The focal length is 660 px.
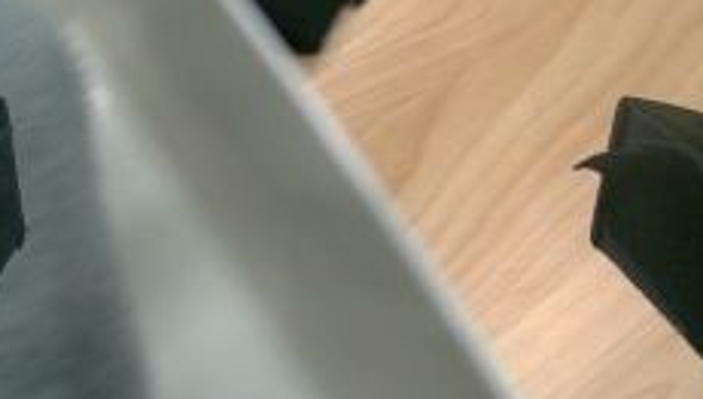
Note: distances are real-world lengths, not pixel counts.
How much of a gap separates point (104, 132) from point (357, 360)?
4.38 inches

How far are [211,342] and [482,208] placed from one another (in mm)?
110

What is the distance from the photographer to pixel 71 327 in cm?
19.6

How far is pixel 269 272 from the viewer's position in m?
0.216

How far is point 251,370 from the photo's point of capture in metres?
0.213

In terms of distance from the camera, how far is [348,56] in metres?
0.255

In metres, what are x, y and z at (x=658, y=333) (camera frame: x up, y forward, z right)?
(-0.048, 0.263, 0.111)

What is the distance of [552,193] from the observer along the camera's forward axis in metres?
0.265

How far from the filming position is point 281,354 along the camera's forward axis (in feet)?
0.710

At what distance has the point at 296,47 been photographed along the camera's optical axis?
237 millimetres

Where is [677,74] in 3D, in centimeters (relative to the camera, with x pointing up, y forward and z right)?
(5.4, 29.9, 13.8)

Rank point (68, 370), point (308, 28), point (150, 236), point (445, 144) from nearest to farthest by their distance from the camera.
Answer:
point (68, 370)
point (150, 236)
point (308, 28)
point (445, 144)

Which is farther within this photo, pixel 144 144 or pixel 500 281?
pixel 500 281

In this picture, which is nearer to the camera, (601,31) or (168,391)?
(168,391)

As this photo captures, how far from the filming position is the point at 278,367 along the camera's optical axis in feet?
0.709

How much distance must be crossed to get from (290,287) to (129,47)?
0.318 feet

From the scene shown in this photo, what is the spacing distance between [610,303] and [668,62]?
11.3cm

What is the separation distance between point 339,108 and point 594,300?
0.383ft

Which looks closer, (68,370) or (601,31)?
(68,370)

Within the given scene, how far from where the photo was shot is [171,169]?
219mm

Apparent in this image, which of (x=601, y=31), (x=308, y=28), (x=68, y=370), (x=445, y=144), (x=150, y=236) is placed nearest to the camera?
(x=68, y=370)

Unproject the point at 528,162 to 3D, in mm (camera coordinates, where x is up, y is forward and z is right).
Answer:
(15, 266, 67)

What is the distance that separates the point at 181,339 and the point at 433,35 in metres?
0.153
